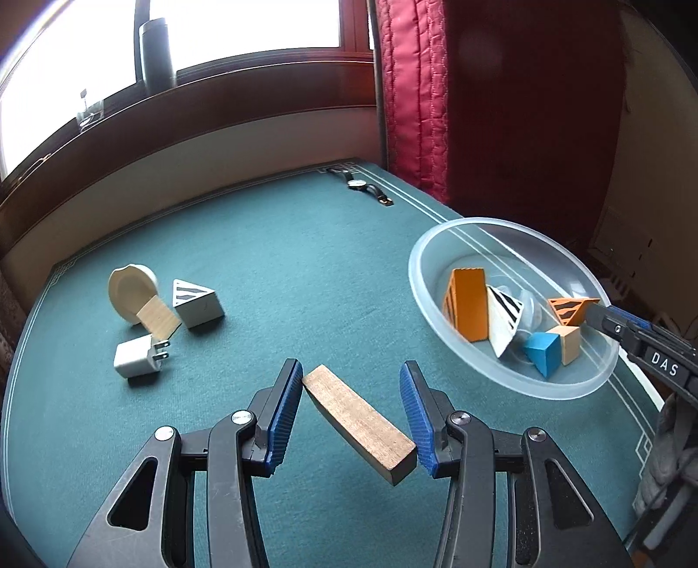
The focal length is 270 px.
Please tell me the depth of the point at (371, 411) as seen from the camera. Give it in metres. That's 0.097 metres.
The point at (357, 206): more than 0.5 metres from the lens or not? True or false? false
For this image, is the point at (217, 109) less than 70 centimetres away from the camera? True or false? true
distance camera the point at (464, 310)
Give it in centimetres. Somewhere near 20.2 centimetres.
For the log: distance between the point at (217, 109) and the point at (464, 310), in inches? About 20.4 inches apart.
